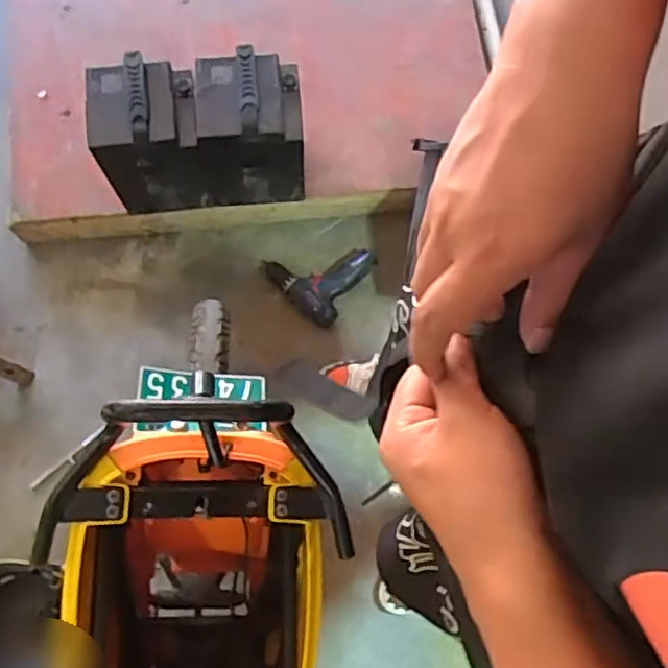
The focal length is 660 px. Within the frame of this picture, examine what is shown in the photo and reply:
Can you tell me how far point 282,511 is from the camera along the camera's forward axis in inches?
28.97

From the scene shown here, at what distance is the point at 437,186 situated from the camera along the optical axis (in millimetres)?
294

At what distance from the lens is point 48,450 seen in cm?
131.3

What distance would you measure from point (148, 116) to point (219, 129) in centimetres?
11.8

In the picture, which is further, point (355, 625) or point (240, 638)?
point (355, 625)

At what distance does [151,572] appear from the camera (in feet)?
3.347

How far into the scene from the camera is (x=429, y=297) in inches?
11.33

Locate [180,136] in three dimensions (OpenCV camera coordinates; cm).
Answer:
(-25.9, -33.3, 111.3)

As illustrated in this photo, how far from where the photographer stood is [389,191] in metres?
1.398

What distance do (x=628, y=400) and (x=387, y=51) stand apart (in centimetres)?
144.2

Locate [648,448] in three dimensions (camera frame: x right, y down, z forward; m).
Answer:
(0.108, 0.039, 0.226)

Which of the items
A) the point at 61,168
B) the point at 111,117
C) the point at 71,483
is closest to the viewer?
the point at 71,483

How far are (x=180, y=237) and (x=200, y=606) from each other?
0.782 meters

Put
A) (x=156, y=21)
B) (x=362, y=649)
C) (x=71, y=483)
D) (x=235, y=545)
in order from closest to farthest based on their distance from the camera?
(x=71, y=483) < (x=235, y=545) < (x=362, y=649) < (x=156, y=21)

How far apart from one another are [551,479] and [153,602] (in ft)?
2.952

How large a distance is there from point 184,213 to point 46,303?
1.162 ft

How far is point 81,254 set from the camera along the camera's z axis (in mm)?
1467

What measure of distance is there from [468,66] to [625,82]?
1353mm

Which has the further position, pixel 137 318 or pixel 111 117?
pixel 137 318

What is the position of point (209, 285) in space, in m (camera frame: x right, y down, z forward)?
(-0.273, -0.106, 1.447)

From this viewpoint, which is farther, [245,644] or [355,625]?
[355,625]

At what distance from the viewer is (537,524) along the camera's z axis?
0.953ft

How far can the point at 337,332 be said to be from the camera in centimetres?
138.6
